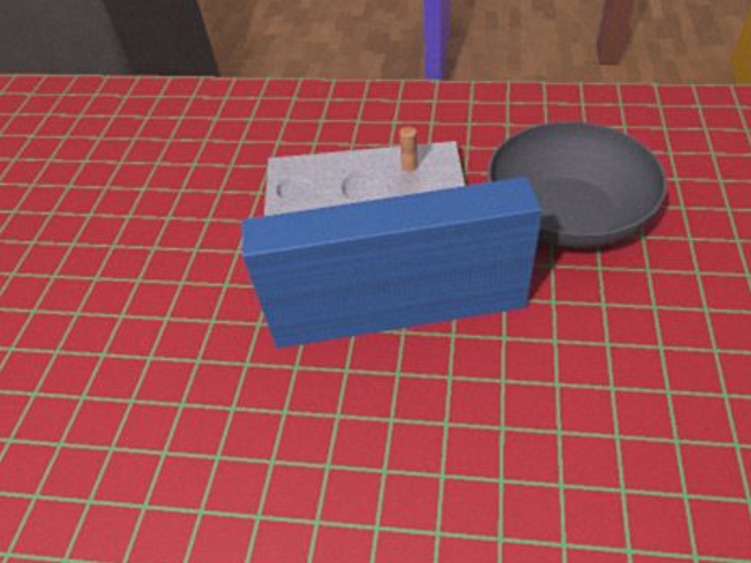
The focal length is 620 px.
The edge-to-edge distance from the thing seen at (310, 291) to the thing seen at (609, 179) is 13 mm.
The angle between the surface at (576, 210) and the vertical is 90°.
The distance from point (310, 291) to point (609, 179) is 217 mm.
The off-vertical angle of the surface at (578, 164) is 53°.
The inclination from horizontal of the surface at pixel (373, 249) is 90°.
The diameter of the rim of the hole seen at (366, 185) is 34 mm.
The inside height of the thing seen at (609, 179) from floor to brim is 28 mm.
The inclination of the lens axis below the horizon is 48°.
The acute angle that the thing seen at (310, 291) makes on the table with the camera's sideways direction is 8°.
